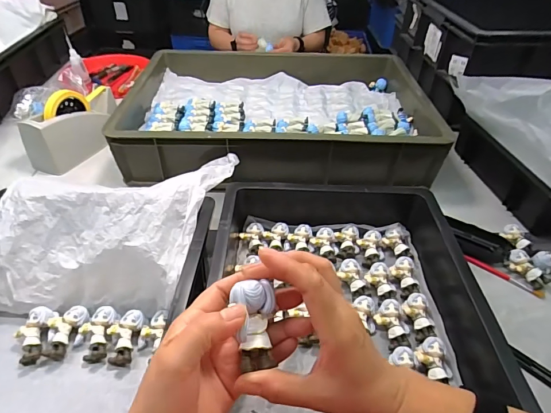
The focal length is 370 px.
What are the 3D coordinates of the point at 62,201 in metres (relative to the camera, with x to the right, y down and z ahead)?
(-0.257, -0.007, 0.445)

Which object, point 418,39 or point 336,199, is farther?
point 418,39

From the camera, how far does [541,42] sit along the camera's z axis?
615mm

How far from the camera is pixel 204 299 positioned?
26.2 centimetres

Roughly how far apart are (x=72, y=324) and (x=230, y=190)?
25.3 cm

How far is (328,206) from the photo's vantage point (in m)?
0.604

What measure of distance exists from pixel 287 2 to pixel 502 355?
3.561ft

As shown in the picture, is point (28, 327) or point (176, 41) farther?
point (176, 41)

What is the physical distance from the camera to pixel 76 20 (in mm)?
1370

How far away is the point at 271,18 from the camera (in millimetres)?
1129

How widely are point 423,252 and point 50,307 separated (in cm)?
48.9

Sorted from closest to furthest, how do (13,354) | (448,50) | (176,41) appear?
1. (13,354)
2. (448,50)
3. (176,41)

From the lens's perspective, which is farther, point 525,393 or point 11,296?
point 11,296

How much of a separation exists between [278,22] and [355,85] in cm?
44.9

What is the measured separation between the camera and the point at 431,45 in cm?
78.4

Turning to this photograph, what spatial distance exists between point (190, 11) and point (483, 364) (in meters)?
1.965

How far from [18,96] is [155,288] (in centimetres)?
65.0

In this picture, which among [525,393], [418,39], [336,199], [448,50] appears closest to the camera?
[525,393]

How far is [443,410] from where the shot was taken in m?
0.258

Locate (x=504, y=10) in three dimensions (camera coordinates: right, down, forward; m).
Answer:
(0.766, -0.657, 1.228)

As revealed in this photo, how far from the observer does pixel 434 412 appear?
0.257m

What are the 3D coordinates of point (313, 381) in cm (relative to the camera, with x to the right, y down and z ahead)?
(2.5, 11.6, 24.4)

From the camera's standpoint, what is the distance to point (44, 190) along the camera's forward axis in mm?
453
